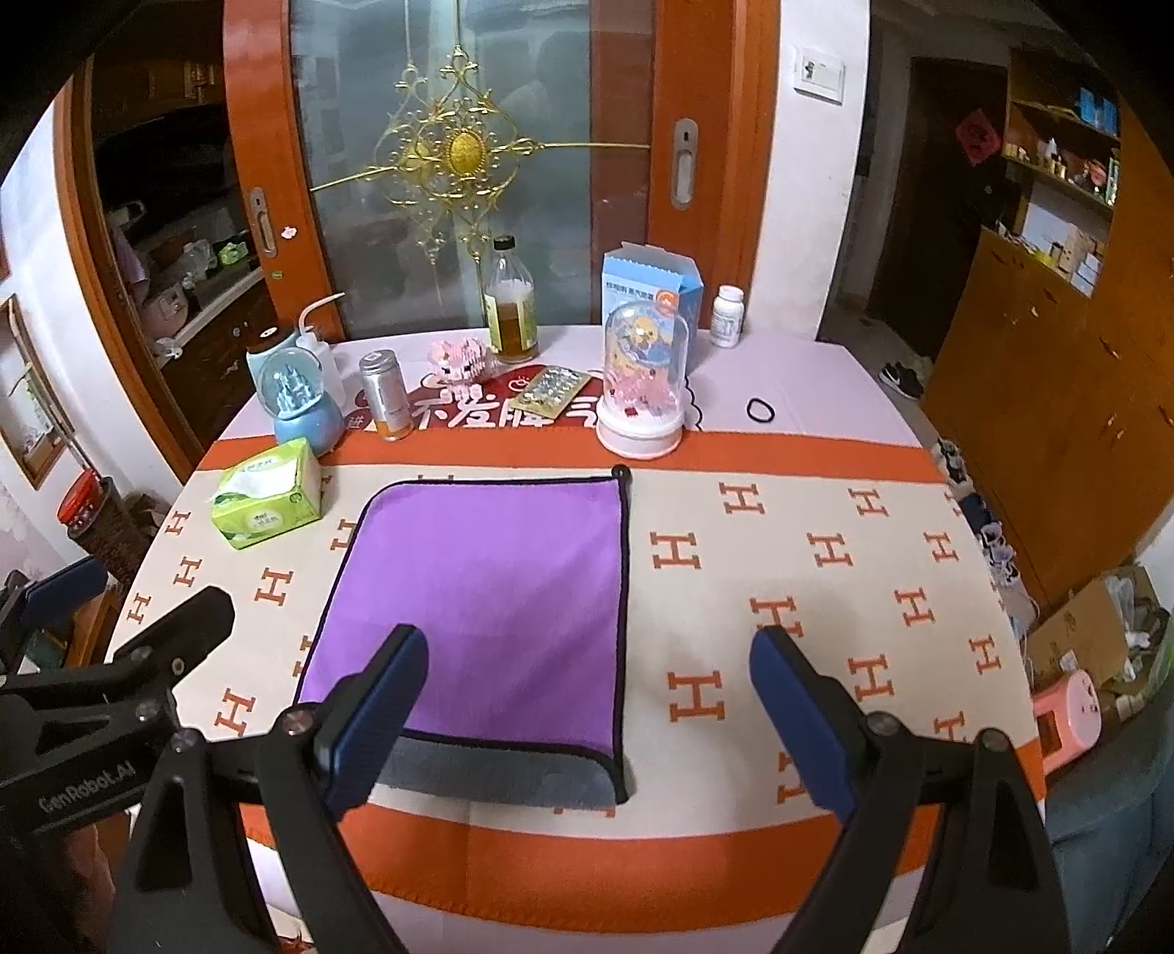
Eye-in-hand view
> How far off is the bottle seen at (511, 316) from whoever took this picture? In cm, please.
roughly 60.5 centimeters
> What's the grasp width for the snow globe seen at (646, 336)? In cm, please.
roughly 8.7 centimeters
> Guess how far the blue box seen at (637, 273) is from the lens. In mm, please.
roughly 526 millimeters
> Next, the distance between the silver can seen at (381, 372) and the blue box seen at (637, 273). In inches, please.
roughly 13.6 inches
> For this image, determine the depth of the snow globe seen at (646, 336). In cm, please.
roughly 42.7 centimeters
